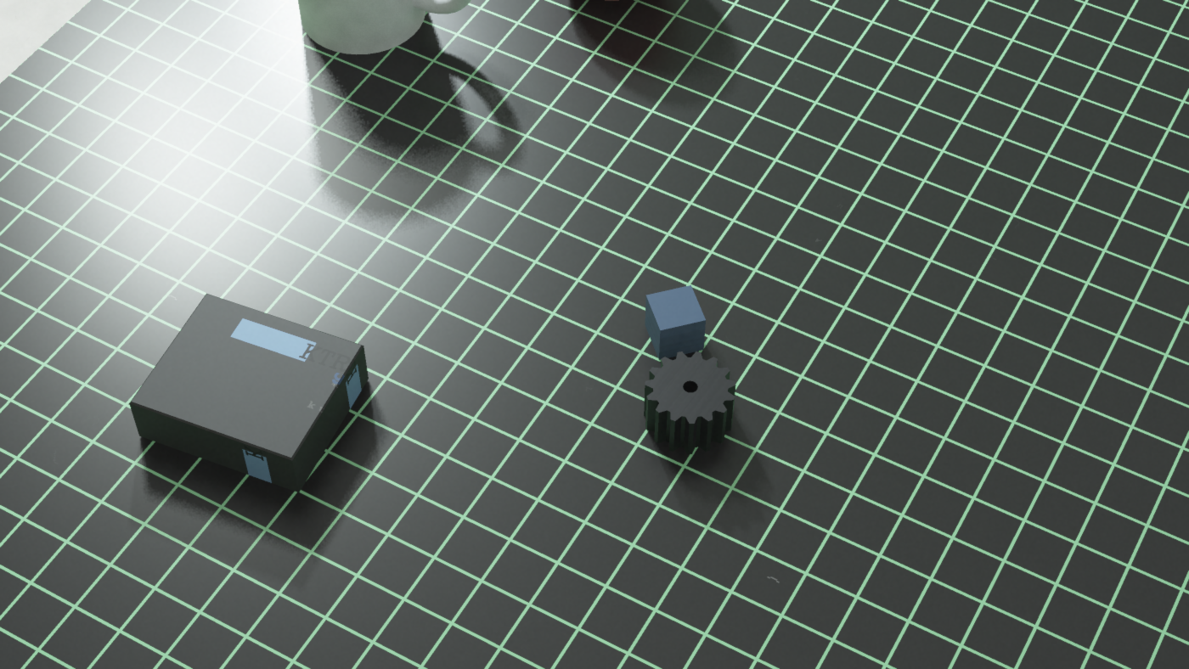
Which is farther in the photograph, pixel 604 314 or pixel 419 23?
pixel 419 23

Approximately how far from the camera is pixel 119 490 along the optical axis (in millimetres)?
863

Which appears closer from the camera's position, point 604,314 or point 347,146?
point 604,314

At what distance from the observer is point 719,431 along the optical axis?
2.865ft

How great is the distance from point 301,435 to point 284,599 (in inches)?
2.89

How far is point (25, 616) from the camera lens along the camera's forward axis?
0.822 metres

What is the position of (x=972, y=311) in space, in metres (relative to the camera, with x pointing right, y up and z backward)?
(0.183, 0.011, -0.929)

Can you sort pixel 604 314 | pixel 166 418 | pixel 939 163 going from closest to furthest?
pixel 166 418
pixel 604 314
pixel 939 163

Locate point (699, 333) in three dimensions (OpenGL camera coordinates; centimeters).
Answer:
(4.9, 0.1, -90.3)

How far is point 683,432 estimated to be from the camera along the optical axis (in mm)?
870

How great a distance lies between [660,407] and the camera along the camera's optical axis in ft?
2.832

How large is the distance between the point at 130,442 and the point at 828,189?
0.368 m

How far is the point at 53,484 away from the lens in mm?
865

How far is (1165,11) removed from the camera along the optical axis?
1.065 metres

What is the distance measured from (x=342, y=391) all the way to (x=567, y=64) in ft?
0.843

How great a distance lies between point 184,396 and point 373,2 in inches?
10.34

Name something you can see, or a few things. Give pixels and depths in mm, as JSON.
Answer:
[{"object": "cube", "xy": [674, 322], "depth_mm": 896}]

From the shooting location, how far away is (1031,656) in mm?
811
